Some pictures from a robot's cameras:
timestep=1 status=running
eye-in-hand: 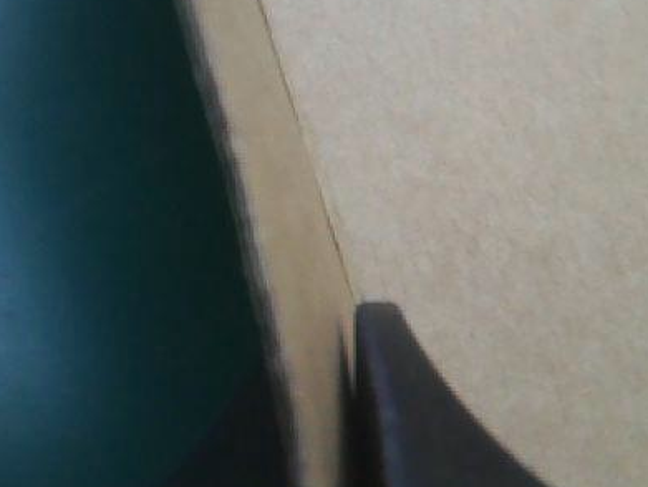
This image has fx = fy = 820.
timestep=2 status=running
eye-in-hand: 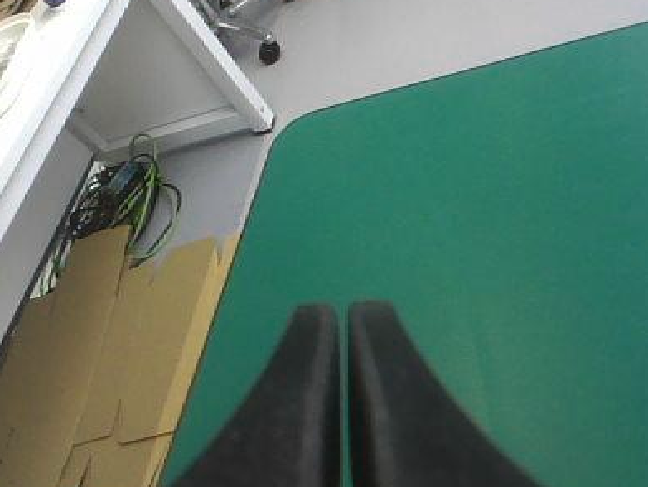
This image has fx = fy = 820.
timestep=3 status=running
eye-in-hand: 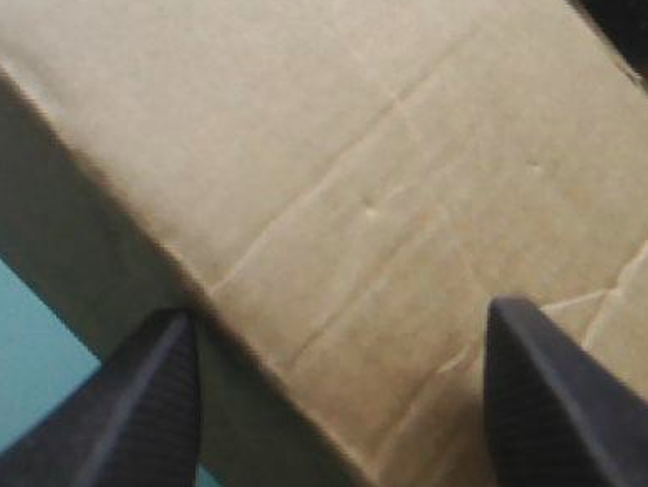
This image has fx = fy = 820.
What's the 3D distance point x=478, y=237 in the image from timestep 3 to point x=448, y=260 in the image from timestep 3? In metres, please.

The distance from point x=478, y=237 in the image from timestep 3 to point x=448, y=260 in the image from timestep 3 is 0.009m.

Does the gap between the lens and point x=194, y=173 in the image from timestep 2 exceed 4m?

no

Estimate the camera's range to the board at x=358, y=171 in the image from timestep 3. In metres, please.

The camera's distance to the board at x=358, y=171 in the image from timestep 3 comes out to 0.136m.

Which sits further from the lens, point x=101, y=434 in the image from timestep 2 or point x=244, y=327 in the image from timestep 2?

Out of point x=244, y=327 in the image from timestep 2 and point x=101, y=434 in the image from timestep 2, the one further from the camera is point x=101, y=434 in the image from timestep 2.

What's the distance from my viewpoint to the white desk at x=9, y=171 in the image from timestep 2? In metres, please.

The scene depth at the white desk at x=9, y=171 in the image from timestep 2 is 1.330m.

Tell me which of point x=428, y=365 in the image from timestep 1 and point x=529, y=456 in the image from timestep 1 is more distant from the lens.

Between point x=529, y=456 in the image from timestep 1 and point x=428, y=365 in the image from timestep 1, the one that lies farther from the camera is point x=529, y=456 in the image from timestep 1.

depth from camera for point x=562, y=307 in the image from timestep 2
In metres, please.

The estimated depth of point x=562, y=307 in the image from timestep 2 from the camera is 0.385m.

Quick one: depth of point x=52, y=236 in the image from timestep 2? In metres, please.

Along the camera's viewing axis, point x=52, y=236 in the image from timestep 2 is 2.147m out.

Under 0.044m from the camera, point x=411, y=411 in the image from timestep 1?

no

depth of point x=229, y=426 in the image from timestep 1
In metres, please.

The camera's distance to point x=229, y=426 in the image from timestep 1 comes out to 0.087m.

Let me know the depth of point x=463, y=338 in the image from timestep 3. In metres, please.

From the lens, point x=463, y=338 in the image from timestep 3 is about 0.136m away.

